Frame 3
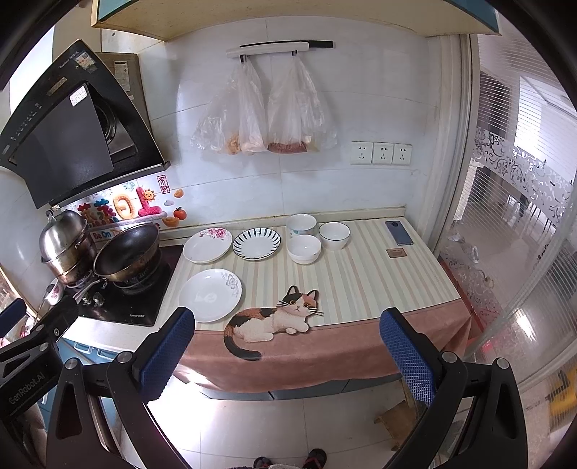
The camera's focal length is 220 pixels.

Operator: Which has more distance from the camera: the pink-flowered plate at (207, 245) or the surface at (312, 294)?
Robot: pink-flowered plate at (207, 245)
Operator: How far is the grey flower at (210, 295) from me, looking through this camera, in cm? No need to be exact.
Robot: 70
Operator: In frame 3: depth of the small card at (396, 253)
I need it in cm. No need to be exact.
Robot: 78
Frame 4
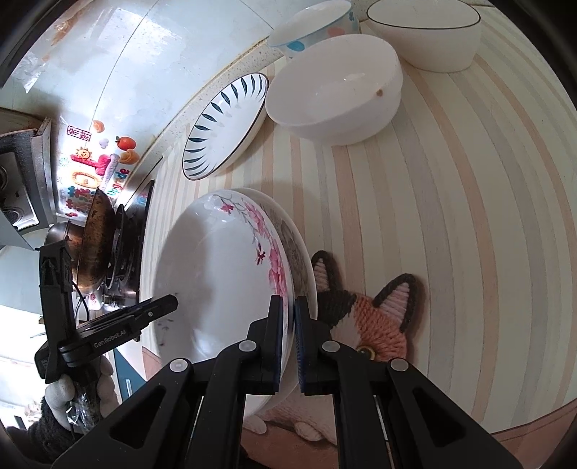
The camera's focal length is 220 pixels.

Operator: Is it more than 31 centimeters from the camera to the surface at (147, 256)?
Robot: yes
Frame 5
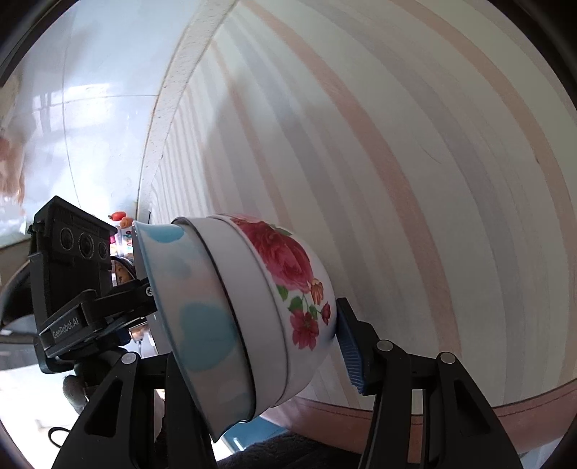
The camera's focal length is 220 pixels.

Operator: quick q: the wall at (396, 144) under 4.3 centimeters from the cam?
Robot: no
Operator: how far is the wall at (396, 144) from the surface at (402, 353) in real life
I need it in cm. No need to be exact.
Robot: 10
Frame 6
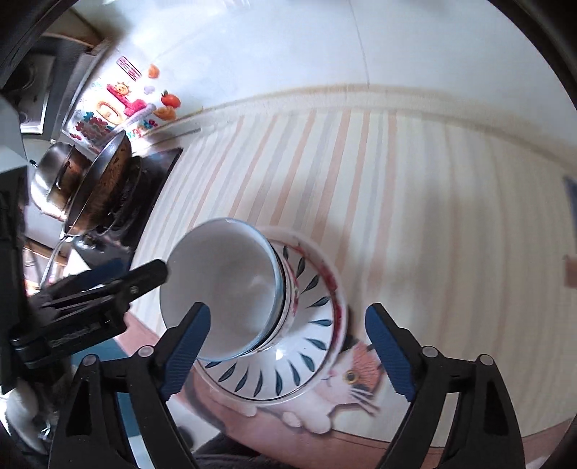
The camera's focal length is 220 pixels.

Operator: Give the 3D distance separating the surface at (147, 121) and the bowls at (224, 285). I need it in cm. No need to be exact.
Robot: 62
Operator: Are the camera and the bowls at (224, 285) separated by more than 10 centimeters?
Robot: yes
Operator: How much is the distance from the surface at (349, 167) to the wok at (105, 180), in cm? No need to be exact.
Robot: 48
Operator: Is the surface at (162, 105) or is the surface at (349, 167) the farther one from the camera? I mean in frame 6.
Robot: surface at (162, 105)
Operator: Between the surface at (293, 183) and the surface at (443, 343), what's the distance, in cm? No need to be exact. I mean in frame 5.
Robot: 14
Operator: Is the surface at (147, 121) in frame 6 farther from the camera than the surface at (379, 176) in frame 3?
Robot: no
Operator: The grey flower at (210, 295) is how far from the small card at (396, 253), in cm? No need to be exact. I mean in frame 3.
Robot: 68
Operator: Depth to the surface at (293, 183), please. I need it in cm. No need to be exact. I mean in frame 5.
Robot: 15
